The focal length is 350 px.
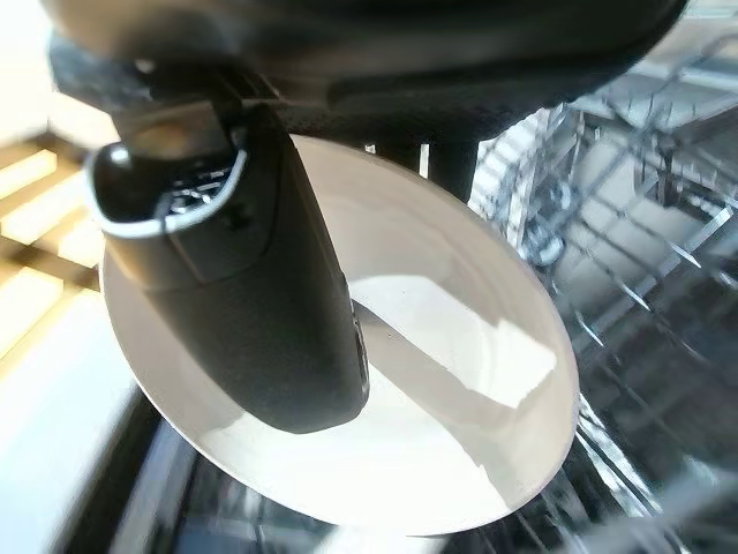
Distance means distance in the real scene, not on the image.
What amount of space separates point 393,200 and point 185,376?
0.130 metres

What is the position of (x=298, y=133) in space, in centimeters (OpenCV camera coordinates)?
(-1.5, -3.3, 7.3)

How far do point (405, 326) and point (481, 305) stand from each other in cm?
3.4

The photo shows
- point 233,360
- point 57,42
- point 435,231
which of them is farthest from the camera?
point 435,231

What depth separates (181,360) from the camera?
0.533 feet

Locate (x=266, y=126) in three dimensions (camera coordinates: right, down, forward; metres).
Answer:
(-0.015, -0.024, 0.052)

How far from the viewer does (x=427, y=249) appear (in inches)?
4.77

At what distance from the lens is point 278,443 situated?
182mm

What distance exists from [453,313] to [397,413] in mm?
64

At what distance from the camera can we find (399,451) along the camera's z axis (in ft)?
0.568

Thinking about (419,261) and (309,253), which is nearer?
(309,253)

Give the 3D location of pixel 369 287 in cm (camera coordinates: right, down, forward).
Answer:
(0.1, 0.0, 14.6)

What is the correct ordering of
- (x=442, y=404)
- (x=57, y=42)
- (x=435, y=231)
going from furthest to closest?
(x=442, y=404) → (x=435, y=231) → (x=57, y=42)

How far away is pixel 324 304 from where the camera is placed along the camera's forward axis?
0.068 m

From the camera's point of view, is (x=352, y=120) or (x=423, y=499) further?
(x=423, y=499)

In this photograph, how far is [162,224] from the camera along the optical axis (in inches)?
1.88

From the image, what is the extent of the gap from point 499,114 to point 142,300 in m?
0.146

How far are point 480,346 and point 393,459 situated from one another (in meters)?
0.077

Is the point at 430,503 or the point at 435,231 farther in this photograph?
the point at 430,503

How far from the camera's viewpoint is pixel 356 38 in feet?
0.134

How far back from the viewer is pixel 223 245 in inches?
1.99

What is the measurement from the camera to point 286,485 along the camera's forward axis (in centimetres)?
17.9

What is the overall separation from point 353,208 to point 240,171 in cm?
7.5
